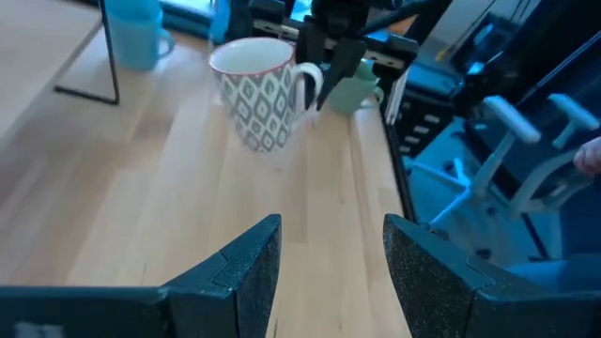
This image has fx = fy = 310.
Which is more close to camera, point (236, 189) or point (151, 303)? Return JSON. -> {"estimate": "point (151, 303)"}
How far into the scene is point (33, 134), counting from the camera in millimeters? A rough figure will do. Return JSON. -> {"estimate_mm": 413}
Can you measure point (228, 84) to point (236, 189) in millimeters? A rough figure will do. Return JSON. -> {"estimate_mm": 240}
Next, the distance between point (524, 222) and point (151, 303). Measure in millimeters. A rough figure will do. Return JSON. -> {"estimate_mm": 2587}
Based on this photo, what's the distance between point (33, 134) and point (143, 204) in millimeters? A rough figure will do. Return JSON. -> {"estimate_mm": 181}
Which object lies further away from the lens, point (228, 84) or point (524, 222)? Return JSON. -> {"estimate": "point (524, 222)"}
